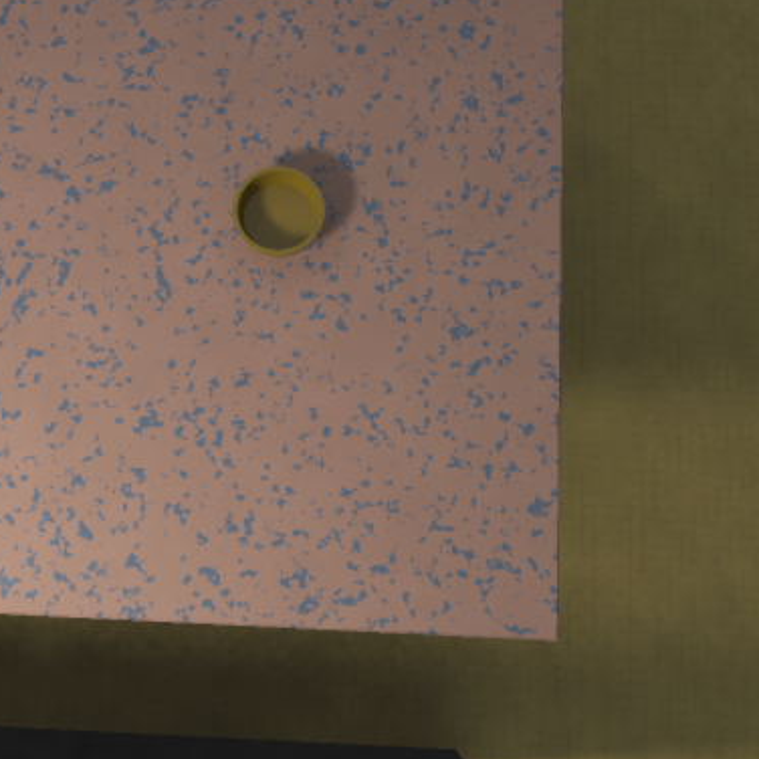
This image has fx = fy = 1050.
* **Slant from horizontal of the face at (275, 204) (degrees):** 0
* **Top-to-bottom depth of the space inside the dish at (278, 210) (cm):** 2
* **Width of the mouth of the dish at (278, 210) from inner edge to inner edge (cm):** 6
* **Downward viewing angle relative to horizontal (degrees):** 79
